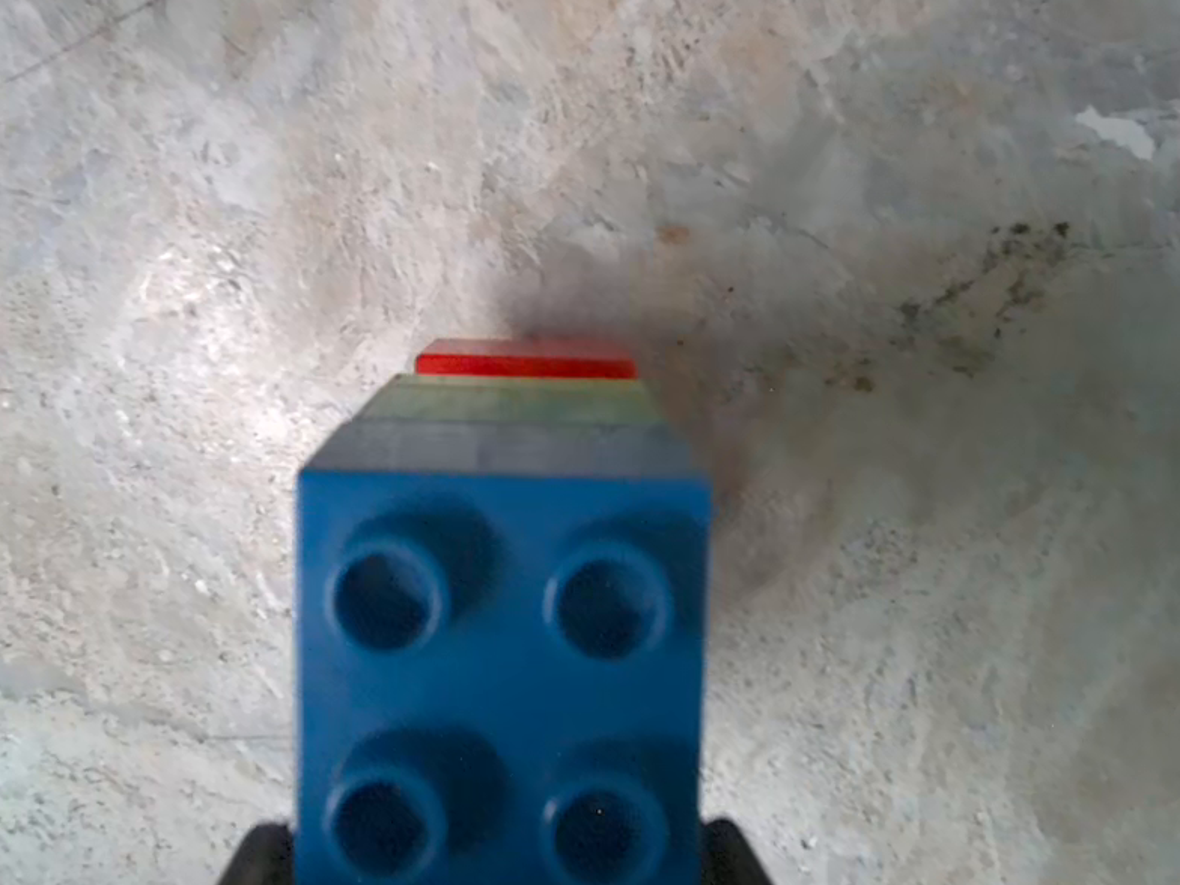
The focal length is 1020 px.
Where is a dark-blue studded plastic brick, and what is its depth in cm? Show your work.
Location: (503, 513)
Edges: (299, 795), (695, 798)
Span in pixels = sqrt((695 - 299)^2 + (798 - 795)^2) = 396 px
True span: about 3.0 cm
Depth = focal length * true span / span in pixels = 1020 * 3.0 / 396 = 7.7 cm
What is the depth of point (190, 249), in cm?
18.2
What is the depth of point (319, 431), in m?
0.179
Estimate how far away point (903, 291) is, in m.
0.154
